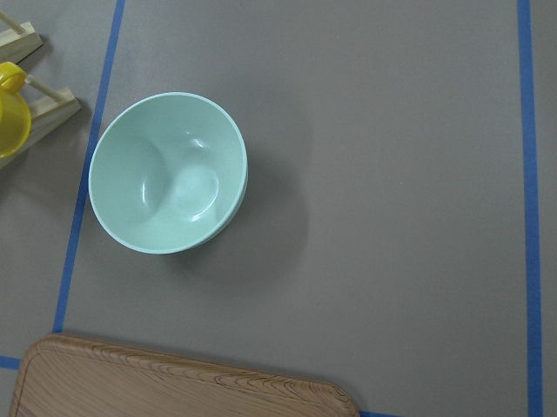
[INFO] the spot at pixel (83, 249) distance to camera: 38.4 cm.
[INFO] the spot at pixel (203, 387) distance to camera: 32.5 cm.
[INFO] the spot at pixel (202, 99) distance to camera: 33.1 cm.
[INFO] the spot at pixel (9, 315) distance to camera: 38.2 cm.
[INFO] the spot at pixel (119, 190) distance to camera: 35.2 cm.
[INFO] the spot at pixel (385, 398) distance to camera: 30.9 cm.
